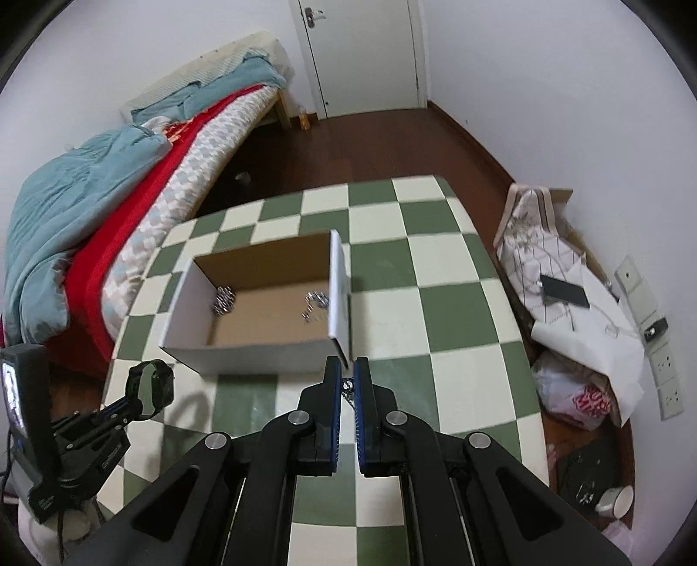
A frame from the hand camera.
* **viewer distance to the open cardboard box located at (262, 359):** 22.0 centimetres
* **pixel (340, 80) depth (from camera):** 157.8 centimetres
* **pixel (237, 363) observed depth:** 23.1 centimetres
